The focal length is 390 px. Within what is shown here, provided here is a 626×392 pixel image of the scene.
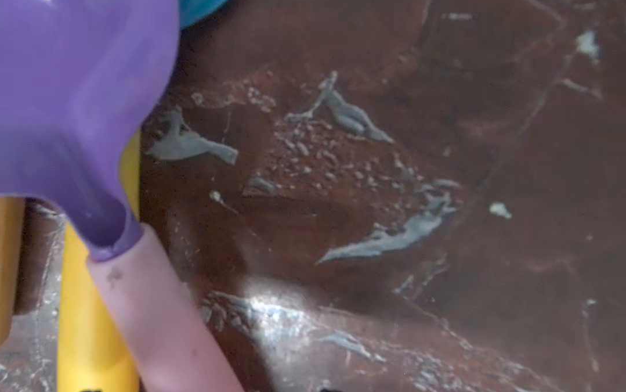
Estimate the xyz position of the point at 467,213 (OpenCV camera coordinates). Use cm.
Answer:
(3.9, 0.4, 12.0)

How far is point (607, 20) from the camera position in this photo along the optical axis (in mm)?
110

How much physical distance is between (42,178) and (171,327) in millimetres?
43

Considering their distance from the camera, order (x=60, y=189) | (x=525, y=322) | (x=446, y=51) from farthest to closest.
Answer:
(x=525, y=322) → (x=446, y=51) → (x=60, y=189)

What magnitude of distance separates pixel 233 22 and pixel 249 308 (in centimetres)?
7.8

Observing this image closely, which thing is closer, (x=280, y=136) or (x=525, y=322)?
(x=280, y=136)

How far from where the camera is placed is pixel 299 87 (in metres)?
0.11

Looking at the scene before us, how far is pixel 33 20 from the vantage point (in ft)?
0.22

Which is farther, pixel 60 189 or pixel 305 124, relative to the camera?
pixel 305 124

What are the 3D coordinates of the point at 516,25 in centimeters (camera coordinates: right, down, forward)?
(4.6, -3.8, 10.8)

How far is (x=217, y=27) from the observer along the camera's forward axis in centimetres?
10.0

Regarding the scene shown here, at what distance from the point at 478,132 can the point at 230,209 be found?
0.220 ft

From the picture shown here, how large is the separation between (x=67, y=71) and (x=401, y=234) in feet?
0.31

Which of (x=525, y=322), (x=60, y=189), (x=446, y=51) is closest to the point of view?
(x=60, y=189)

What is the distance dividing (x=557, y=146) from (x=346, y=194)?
2.02 inches

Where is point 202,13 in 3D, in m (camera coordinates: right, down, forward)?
(-0.027, -0.042, 0.092)

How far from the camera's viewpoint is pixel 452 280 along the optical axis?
125 mm

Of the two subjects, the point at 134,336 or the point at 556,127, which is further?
the point at 556,127

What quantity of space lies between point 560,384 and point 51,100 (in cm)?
15.4

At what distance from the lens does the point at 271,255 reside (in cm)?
11.8

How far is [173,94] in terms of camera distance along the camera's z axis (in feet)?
0.34

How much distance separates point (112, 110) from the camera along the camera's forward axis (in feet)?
0.25

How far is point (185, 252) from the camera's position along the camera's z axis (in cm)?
11.6
